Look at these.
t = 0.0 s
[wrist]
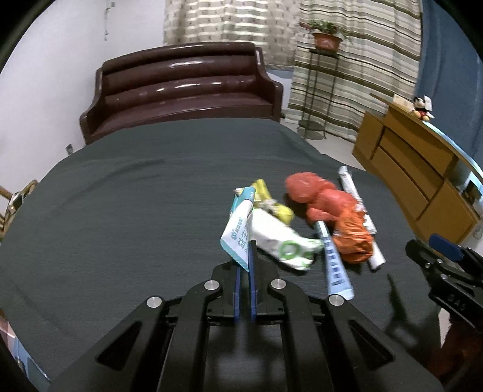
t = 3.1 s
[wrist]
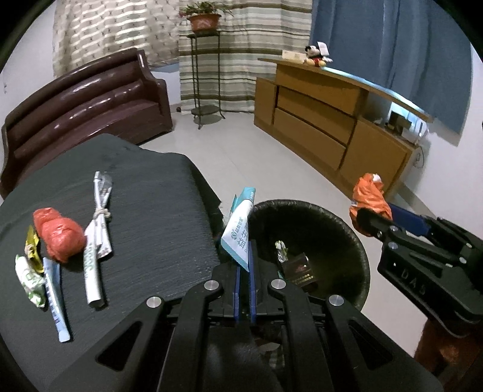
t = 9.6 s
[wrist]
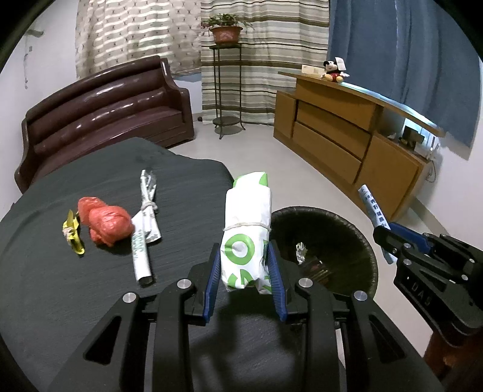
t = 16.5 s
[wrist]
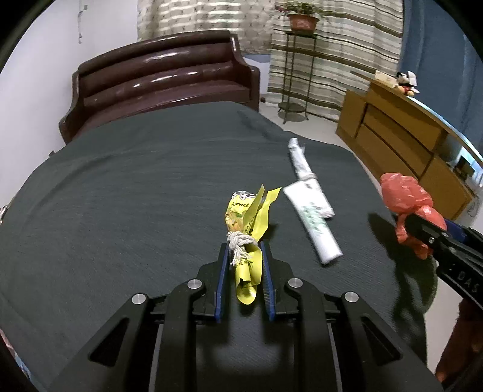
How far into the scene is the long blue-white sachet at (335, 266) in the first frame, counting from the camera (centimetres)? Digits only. 14.9
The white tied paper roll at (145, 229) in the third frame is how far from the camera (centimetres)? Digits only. 17.6
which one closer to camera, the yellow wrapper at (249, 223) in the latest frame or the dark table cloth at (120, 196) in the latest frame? yellow wrapper
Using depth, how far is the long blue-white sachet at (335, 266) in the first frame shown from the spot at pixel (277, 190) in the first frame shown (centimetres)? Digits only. 12.2
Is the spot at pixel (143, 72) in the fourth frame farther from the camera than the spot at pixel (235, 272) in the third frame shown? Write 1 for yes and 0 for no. 1
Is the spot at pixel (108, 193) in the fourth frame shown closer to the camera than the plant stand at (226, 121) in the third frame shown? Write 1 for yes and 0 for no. 1
